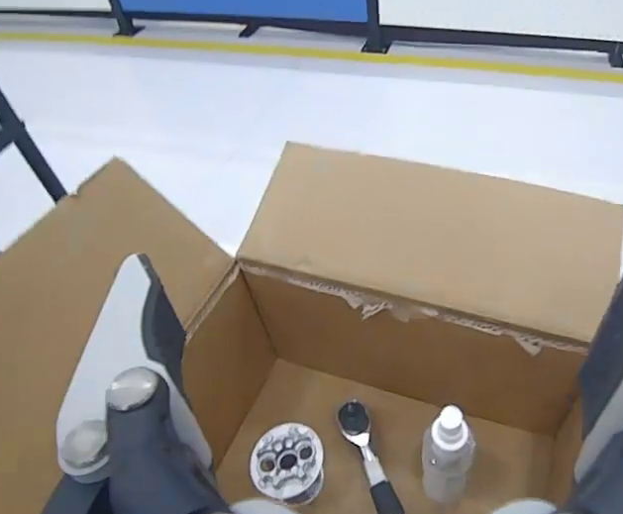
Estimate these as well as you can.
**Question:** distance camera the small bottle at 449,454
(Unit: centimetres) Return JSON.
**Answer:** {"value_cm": 34.3}

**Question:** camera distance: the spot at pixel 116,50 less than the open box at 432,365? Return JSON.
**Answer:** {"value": false}

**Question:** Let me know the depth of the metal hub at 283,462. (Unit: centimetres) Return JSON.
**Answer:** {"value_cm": 41.2}

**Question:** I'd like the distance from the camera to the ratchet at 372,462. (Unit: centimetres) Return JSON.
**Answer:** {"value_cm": 42.5}

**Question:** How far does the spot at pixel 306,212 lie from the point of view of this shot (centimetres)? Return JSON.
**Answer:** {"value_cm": 41.6}

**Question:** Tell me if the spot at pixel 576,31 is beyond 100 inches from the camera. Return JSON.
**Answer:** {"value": false}

